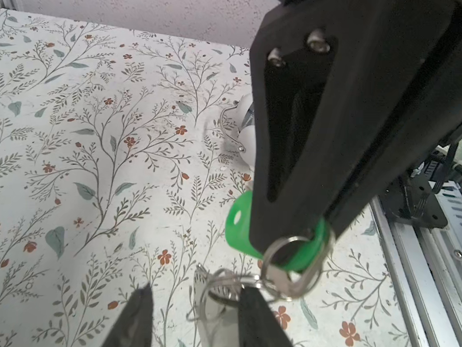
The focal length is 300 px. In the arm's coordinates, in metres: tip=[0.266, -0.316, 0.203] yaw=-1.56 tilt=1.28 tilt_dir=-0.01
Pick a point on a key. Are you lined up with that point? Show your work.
Key: at (307, 252)
Going straight down, the gripper lands: below the picture
Offset right in the picture ≈ 0.031 m
Offset up in the picture ≈ 0.006 m
Picture right, in the arm's axes = (cos(yaw), sin(yaw)) = (cos(-1.56), sin(-1.56)) = (0.011, -1.000)
Picture up, in the arm's axes = (-sin(yaw), cos(yaw)) = (1.000, 0.011)
Move = offset right * picture right + offset up * picture up = 0.031 * (0.011, -1.000) + 0.006 * (1.000, 0.011) = (0.006, -0.031) m
Target = tip + move = (0.266, -0.316) + (0.006, -0.031) = (0.272, -0.347) m
Distance to move = sqrt(0.006^2 + (-0.031)^2) = 0.032 m
Lined up (within 0.02 m)? 0.032 >= 0.02, so no
